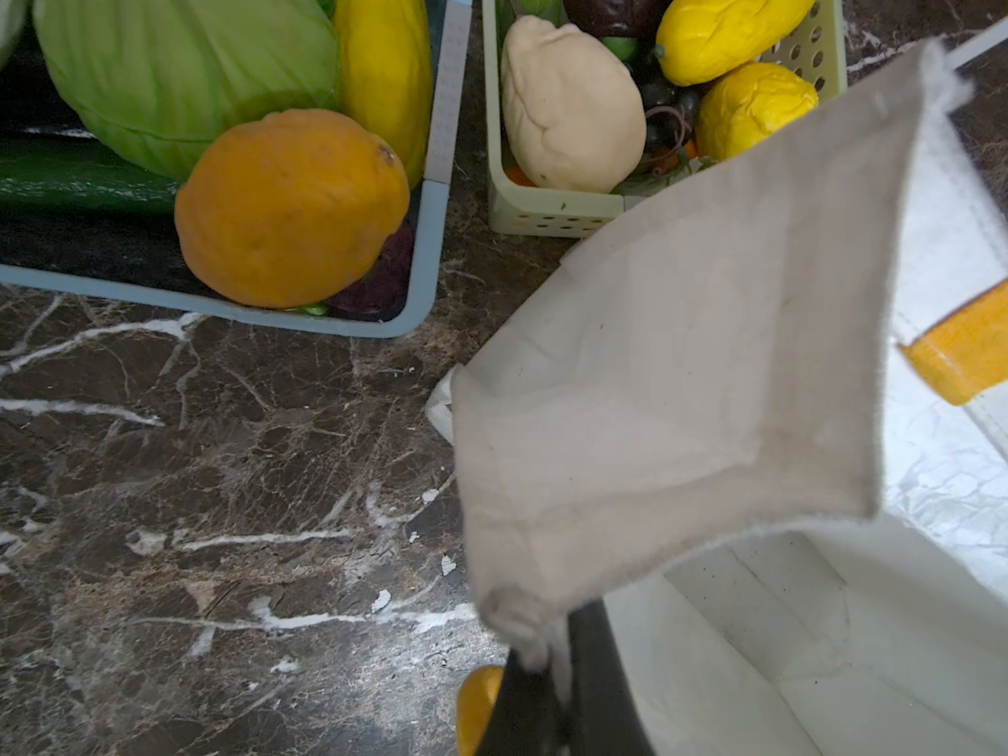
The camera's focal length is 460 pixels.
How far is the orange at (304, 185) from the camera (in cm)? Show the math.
Real span ~ 7.7 cm
Opposite edges: (229, 298), (349, 118)
Apparent span = sqrt((349 - 229)**2 + (298 - 118)**2) = 216 px
Depth = focal length * real span / apparent span = 460 * 7.7 / 216 = 16.4 cm
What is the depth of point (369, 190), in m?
0.166
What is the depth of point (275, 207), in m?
0.153
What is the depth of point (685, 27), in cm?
23.8
